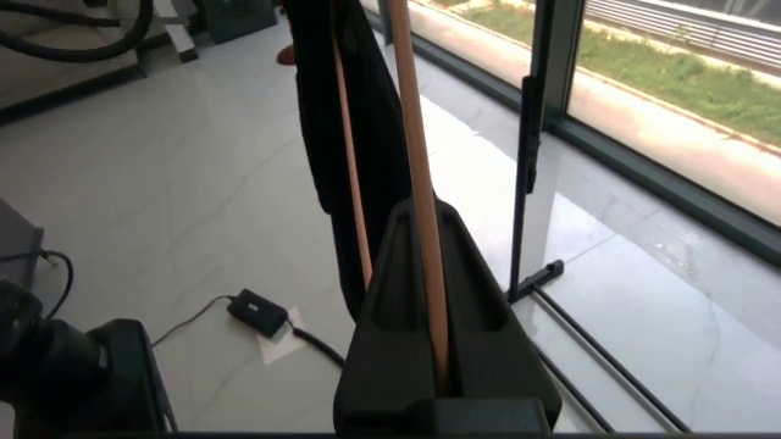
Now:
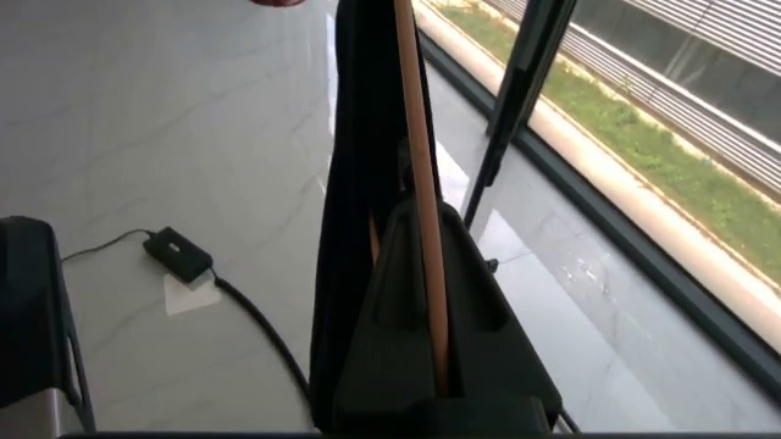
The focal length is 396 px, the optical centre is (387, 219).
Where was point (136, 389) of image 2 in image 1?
out of view
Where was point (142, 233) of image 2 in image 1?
[224, 299]
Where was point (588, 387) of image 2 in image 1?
[693, 381]
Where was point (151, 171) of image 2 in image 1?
[224, 240]
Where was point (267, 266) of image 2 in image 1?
[337, 309]
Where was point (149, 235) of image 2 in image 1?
[230, 300]
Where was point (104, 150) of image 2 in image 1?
[183, 230]
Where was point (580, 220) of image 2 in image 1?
[646, 199]
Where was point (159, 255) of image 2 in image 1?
[242, 316]
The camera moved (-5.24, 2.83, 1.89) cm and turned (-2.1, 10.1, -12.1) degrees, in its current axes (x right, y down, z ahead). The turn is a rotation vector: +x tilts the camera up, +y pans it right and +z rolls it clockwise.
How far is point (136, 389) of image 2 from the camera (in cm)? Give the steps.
Same point in image 1: out of view, so can't triangulate
Depth by eye ≈ 76.3 cm
